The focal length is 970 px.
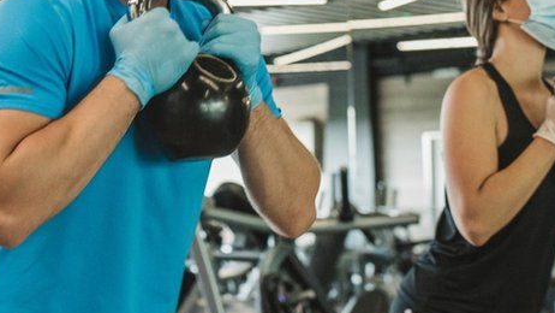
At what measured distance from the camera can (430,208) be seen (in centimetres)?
633

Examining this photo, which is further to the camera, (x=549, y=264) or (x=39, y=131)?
(x=549, y=264)

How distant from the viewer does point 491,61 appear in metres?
2.07

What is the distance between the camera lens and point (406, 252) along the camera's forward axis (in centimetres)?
678

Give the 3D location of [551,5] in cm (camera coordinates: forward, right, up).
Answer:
(210, 58, 32)

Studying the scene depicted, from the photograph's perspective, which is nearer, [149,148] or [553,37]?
[149,148]

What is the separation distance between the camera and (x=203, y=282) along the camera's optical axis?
3.58 meters

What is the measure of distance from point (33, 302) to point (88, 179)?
0.50ft

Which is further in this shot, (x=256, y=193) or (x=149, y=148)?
(x=256, y=193)

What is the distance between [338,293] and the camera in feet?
23.8

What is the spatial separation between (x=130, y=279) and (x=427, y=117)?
5.31 metres

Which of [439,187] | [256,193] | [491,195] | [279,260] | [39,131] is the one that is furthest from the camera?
[439,187]

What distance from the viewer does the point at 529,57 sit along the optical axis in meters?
2.10

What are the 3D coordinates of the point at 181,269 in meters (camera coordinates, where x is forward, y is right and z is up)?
(1.18, -0.12, -0.14)

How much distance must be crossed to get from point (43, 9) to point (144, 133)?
0.18 meters

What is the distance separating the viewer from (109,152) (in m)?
1.01

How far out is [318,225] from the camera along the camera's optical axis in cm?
434

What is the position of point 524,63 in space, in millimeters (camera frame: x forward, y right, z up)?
(2087, 515, 196)

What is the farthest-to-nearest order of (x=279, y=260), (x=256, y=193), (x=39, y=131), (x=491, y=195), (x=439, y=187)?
(x=439, y=187) > (x=279, y=260) > (x=491, y=195) > (x=256, y=193) > (x=39, y=131)

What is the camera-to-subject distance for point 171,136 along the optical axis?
3.49ft

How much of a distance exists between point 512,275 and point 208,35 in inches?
37.4

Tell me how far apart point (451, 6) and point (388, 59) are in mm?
624

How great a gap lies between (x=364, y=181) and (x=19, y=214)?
5.74 m
